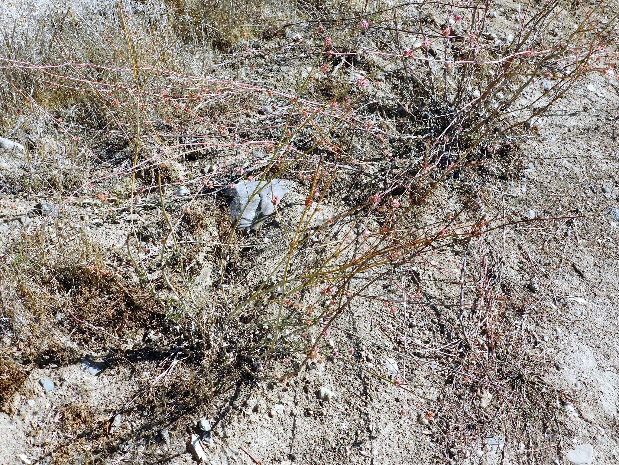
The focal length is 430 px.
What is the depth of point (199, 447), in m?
1.81
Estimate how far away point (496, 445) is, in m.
2.02
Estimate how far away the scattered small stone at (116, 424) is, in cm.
180.5
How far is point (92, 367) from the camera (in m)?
1.93
